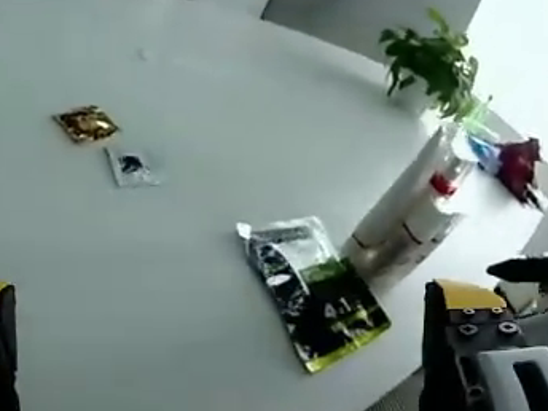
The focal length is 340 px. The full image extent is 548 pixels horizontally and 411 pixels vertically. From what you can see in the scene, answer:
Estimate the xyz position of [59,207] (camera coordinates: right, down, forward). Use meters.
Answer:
(-0.183, 0.010, 0.250)

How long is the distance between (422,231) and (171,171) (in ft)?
0.884

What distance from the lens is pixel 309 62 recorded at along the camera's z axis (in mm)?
961

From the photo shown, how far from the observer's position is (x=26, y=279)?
194mm

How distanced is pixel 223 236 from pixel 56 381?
8.00 inches

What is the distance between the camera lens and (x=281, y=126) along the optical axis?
548mm

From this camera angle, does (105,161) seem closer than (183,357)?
No

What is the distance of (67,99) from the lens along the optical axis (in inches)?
13.68

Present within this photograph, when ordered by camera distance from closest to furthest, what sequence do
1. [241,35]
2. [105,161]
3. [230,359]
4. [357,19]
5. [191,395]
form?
[191,395] < [230,359] < [105,161] < [241,35] < [357,19]

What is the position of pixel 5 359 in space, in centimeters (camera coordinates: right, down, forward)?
(-6.9, 4.8, 6.4)

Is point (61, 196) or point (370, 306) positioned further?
point (370, 306)

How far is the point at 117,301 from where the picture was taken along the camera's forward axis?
22.5 centimetres

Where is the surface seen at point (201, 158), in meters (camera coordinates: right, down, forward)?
(-0.087, -0.056, 0.393)

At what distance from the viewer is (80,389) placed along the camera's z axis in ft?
0.551

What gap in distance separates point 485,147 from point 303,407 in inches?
45.26

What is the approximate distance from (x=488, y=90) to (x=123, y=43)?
248.0 cm

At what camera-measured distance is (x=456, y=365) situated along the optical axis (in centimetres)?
6.8

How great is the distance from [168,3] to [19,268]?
36.73 inches

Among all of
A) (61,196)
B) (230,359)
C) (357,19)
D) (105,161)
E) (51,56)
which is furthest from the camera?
(357,19)

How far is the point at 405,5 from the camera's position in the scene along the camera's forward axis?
2.316 meters

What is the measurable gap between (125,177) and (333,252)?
238 mm

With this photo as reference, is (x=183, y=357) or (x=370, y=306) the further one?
(x=370, y=306)

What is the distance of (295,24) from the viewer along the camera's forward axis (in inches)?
127.21
